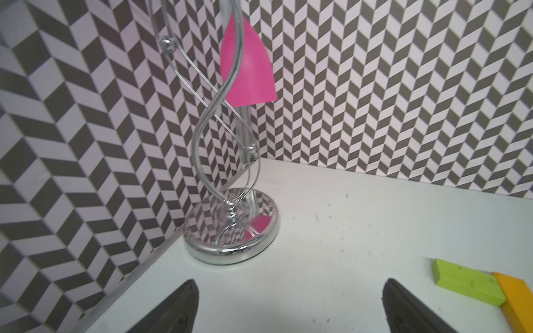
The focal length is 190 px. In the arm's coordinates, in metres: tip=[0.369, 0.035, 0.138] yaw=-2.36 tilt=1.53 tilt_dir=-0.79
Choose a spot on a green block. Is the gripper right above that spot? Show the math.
Green block: at (474, 283)
Going straight down, the gripper lands: below the picture
Gap right in the picture ~ 0.220 m
Gap up in the picture ~ 0.069 m
Picture right, in the arm's axes = (cos(yaw), sin(yaw)) = (cos(-2.36), sin(-2.36)) = (-0.710, -0.704)
Picture up, in the arm's axes = (-sin(yaw), cos(yaw)) = (0.704, -0.710)
Move = gap right * picture right + gap up * picture up = 0.220 * (-0.710, -0.704) + 0.069 * (0.704, -0.710) = (-0.108, -0.204) m
Target = tip + move = (0.369, 0.035) + (-0.108, -0.204) = (0.261, -0.169) m
Length of the move = sqrt((-0.108)**2 + (-0.204)**2) = 0.231 m
Lined up (within 0.02 m)? 0.231 >= 0.02, so no
